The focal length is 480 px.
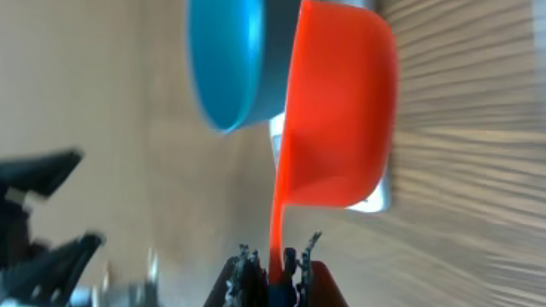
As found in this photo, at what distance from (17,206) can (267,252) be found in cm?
26.8

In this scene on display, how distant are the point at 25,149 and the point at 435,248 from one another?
934 millimetres

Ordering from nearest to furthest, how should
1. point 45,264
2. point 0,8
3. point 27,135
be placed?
point 45,264 → point 0,8 → point 27,135

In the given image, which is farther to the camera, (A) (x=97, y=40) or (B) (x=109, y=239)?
(B) (x=109, y=239)

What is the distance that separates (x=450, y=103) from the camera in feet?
0.986

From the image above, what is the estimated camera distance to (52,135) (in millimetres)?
1047

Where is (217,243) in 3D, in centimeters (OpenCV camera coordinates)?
(-8.2, 13.4, 74.3)

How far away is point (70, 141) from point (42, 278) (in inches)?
27.76

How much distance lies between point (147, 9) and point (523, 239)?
3.220 ft

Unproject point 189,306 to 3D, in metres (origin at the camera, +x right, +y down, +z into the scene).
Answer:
(-0.152, 0.278, 0.919)

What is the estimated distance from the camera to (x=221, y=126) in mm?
393

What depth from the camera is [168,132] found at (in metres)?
0.974

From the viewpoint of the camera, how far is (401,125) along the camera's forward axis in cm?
34.6

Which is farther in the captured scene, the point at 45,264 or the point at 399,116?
the point at 45,264

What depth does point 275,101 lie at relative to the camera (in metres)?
0.348

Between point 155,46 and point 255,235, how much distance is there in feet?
1.938

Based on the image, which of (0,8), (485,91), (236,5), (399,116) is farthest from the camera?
(0,8)

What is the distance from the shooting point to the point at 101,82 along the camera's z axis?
1080 millimetres

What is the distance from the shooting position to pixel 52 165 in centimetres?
47.7

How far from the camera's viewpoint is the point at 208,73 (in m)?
0.445

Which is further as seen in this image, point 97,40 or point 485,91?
point 97,40

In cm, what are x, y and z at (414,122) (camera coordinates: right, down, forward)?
(9.9, -2.2, 33.2)

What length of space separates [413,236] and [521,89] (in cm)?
13.6
